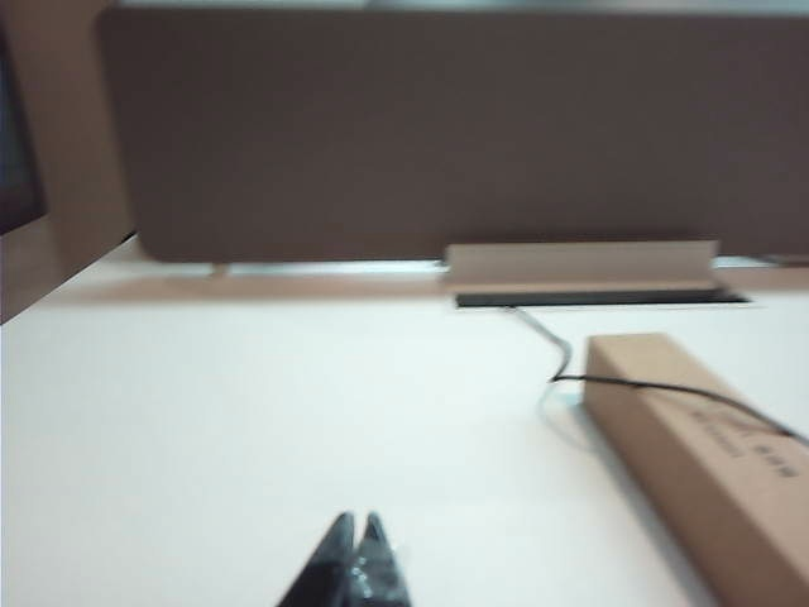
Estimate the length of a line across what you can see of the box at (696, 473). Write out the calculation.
Actual span: about 8.6 cm
Edges: (652, 504), (768, 424)
Apparent span = sqrt((768 - 652)^2 + (504 - 424)^2) = 141 px
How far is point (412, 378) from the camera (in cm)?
54.0
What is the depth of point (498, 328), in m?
0.66
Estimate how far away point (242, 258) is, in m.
0.81
